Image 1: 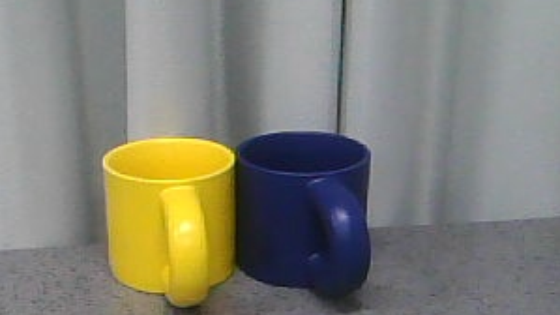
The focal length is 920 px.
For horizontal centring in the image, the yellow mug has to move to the right.
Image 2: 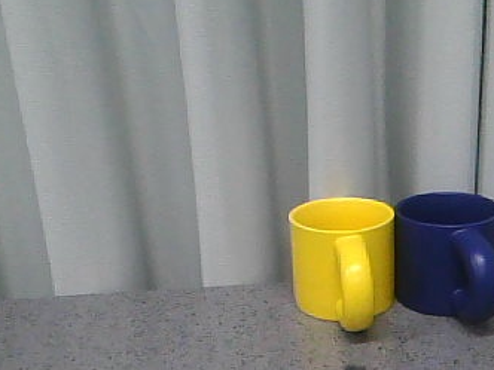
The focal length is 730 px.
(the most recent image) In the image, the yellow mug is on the right.
